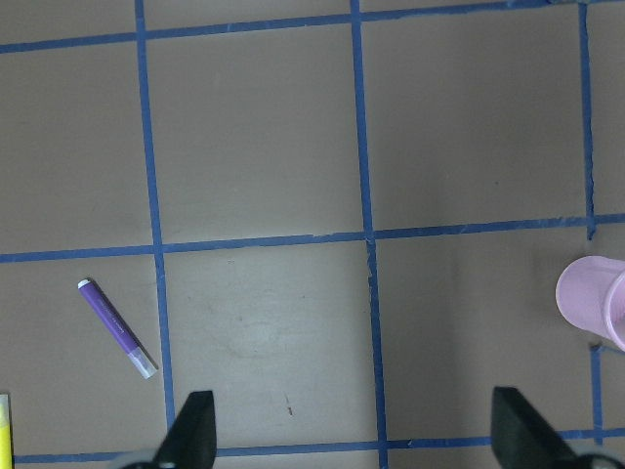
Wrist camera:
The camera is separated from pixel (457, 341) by 50.7cm.
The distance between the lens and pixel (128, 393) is 52.6cm.
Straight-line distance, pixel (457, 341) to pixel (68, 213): 46.6cm.
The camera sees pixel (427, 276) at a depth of 50.6cm.
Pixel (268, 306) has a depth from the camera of 51.5cm.
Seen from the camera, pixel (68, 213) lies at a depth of 52.1cm.
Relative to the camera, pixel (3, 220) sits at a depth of 52.5cm.
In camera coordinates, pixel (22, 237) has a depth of 52.4cm.
